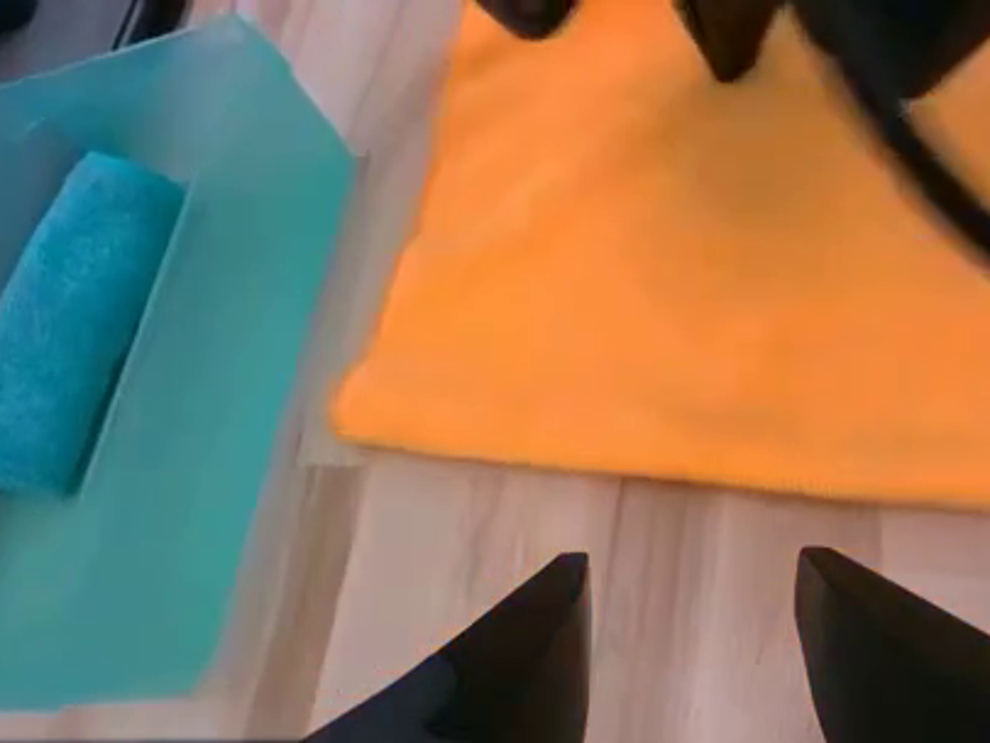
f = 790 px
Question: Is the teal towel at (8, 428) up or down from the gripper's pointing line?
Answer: down

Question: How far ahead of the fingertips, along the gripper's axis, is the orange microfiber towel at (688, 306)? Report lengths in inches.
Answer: 6.1 inches

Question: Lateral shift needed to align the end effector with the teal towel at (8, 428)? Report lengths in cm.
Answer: left by 26.5 centimeters

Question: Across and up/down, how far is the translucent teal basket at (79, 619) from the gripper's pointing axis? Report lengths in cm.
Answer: left by 17.1 centimeters, down by 7.3 centimeters

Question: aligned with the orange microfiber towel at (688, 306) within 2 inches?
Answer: yes

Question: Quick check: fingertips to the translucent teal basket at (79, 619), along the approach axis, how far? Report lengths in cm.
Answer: 10.6 centimeters

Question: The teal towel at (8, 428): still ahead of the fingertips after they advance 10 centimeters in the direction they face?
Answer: yes

